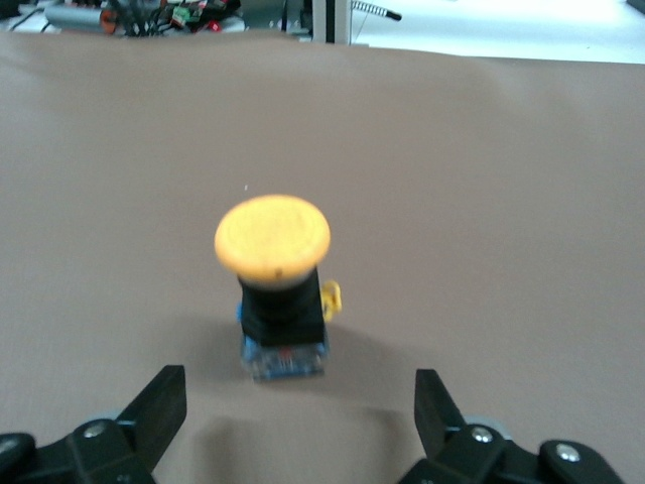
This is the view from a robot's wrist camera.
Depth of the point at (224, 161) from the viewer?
29.6cm.
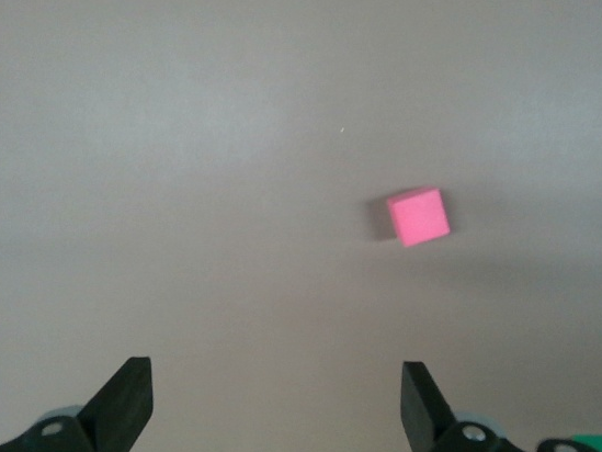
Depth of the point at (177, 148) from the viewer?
60.6cm.
